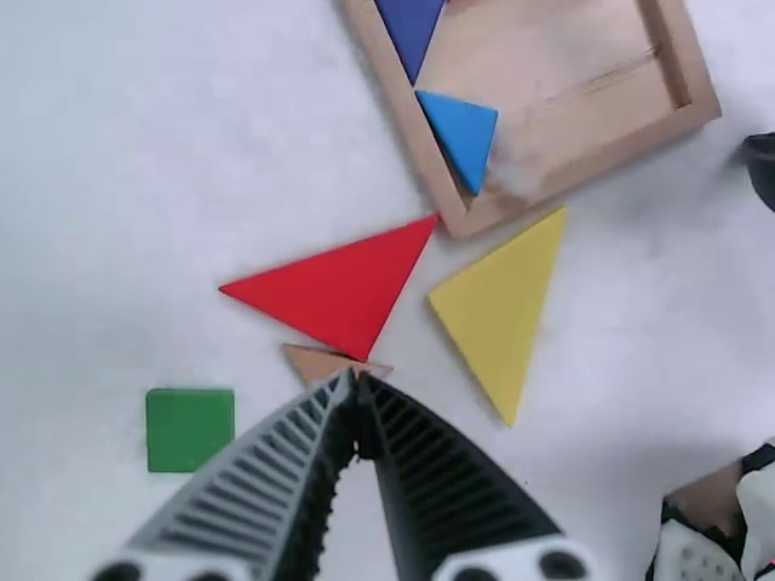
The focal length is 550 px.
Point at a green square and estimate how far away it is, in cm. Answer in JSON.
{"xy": [191, 426], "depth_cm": 23.4}
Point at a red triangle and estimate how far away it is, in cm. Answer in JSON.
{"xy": [339, 289], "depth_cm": 23.1}
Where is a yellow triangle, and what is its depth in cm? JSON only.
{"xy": [501, 308], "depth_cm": 23.3}
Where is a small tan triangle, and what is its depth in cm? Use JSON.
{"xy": [321, 362], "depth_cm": 23.9}
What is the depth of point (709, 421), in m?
0.250
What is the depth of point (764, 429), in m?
0.250
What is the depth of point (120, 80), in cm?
22.5
